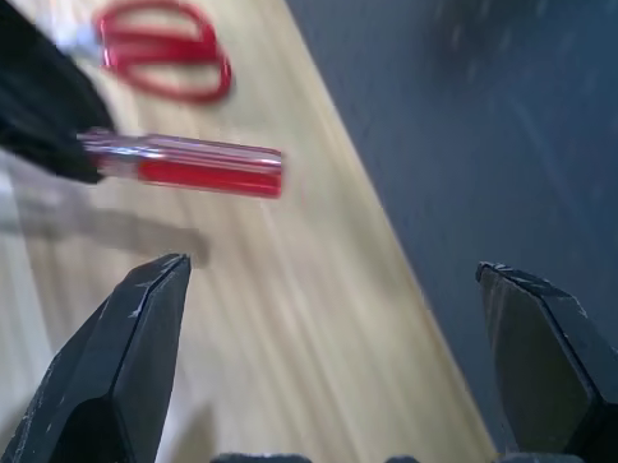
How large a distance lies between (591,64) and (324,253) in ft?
0.58

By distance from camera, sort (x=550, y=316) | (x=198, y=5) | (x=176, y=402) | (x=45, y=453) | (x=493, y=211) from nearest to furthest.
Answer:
(x=45, y=453) → (x=550, y=316) → (x=176, y=402) → (x=493, y=211) → (x=198, y=5)

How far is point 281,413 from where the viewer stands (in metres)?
0.26

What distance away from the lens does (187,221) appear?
0.29 m

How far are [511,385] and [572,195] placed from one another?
0.633ft

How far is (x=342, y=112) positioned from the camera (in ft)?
1.31

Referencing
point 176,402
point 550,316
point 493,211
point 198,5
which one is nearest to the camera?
point 550,316

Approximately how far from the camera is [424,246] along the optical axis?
35.2 cm

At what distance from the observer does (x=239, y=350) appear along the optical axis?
26.9cm

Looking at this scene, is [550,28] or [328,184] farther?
[328,184]

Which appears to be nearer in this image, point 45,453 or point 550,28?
point 45,453

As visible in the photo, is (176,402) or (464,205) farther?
(464,205)

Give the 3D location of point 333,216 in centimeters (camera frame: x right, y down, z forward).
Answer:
(1.7, -1.1, 35.1)

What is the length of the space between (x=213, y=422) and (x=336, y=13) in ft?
1.00

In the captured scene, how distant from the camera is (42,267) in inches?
9.47

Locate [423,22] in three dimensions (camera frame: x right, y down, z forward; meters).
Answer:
(0.073, -0.133, 0.327)

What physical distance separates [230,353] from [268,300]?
4.2cm

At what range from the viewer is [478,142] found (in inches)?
12.09

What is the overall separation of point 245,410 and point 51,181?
15.8cm

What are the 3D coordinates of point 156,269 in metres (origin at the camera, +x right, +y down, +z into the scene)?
(-0.034, 0.008, 0.110)

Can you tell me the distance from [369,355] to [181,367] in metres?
0.12

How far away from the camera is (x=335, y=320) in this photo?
0.31m

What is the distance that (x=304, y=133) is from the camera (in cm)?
37.9
